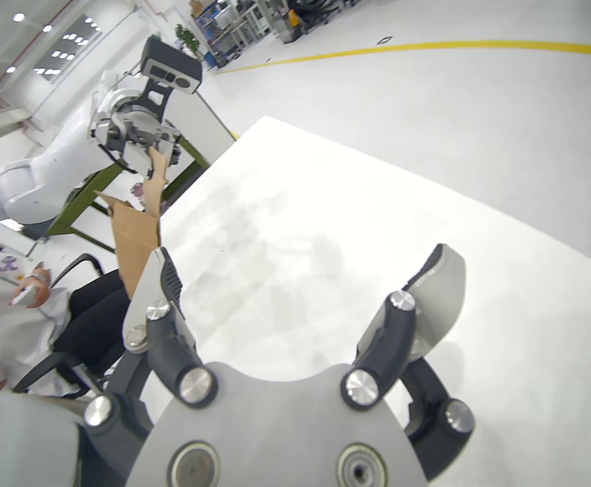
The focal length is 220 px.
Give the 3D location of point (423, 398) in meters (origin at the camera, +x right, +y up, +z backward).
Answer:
(0.045, -0.056, -0.070)

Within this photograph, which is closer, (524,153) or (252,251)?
(252,251)

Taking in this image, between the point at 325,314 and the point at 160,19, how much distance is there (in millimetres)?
6628

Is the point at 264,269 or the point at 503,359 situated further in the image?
the point at 264,269

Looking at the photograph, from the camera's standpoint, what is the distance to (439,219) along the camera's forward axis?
0.792ft

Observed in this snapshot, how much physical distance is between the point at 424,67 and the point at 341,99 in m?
0.597

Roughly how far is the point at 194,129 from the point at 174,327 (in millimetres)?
1649

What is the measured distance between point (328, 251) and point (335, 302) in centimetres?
7.1

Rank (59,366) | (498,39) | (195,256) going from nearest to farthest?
1. (195,256)
2. (59,366)
3. (498,39)

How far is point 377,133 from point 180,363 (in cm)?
149.5

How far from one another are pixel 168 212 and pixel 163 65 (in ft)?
1.742

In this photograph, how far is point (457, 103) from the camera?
1117mm

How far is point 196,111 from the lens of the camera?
1.418 meters

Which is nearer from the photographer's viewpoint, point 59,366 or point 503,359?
point 503,359

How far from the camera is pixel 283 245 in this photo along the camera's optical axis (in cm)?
35.5

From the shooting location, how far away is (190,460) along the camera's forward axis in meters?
0.044

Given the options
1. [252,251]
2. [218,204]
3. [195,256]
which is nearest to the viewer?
[252,251]

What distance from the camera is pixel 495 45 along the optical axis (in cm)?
119.5

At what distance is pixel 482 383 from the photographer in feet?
0.511

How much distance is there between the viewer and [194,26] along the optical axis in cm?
373.1

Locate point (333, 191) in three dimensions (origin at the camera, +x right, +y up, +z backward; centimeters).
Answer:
(6.8, 6.8, -35.7)

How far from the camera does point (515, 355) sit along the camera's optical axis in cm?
15.3

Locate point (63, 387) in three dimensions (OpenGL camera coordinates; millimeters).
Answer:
(-731, -498, -626)
